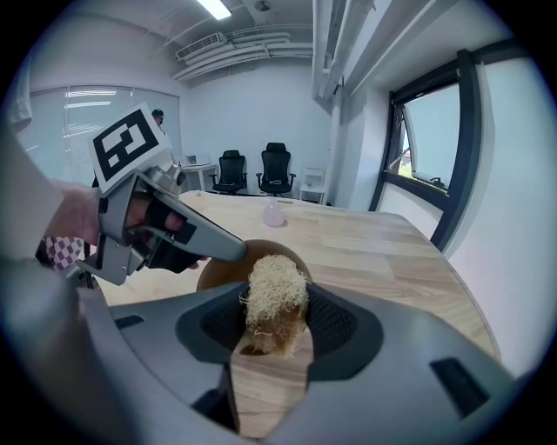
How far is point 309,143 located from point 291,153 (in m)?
0.358

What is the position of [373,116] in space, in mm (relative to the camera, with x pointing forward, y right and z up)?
(938, 954, 1034)

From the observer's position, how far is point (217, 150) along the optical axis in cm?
242.1

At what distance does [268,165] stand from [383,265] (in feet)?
7.547

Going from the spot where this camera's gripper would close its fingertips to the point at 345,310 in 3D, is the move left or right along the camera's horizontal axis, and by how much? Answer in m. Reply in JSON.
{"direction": "right", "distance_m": 0.039}

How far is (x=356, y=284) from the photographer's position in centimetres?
24.0

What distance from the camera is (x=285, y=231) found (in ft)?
1.376

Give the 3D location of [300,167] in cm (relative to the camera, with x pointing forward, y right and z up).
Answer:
(232.8, 40.5, 97.5)

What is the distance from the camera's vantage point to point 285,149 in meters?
2.209

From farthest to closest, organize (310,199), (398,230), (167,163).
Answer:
1. (310,199)
2. (398,230)
3. (167,163)

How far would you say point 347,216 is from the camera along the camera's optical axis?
537mm

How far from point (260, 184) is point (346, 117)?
5.815ft

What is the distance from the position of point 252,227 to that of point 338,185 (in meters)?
1.995

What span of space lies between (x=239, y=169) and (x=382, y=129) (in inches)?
90.11

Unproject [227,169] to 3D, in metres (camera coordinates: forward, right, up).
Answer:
(2.348, -0.993, 0.960)

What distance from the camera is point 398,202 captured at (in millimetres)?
961

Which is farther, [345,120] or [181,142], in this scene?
[181,142]

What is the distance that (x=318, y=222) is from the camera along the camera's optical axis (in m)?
0.478

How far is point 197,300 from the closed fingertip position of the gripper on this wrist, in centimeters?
6.2

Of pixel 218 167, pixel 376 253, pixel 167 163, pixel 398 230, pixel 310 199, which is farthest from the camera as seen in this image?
pixel 218 167

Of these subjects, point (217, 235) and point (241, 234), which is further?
point (241, 234)

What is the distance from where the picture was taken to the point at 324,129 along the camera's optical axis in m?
1.966

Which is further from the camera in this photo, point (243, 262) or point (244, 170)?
point (244, 170)

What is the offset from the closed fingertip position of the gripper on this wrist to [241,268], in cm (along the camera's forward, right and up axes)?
(3.8, -3.7, -0.5)

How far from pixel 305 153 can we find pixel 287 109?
0.855m

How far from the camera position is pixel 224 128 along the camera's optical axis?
2200 mm

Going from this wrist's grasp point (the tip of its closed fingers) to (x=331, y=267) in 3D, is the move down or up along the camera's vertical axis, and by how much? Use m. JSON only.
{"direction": "down", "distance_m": 0.060}
